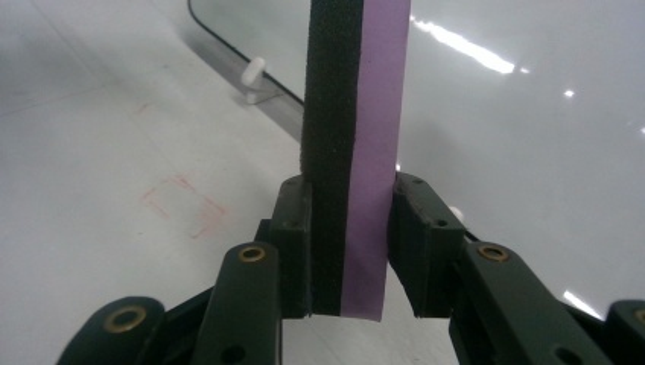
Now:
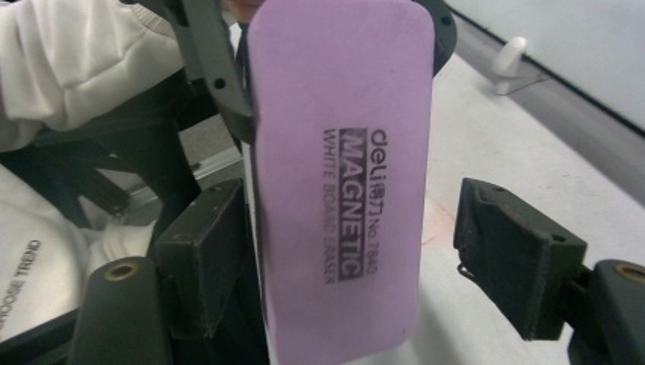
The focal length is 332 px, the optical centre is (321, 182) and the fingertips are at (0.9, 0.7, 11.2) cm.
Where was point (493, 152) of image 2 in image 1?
[249, 152]
